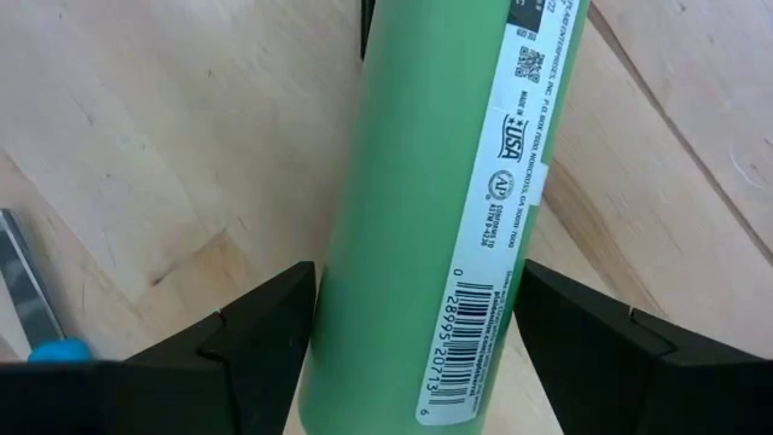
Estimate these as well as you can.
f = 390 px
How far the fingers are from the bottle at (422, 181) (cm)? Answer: The fingertips are 4 cm from the bottle at (422, 181).
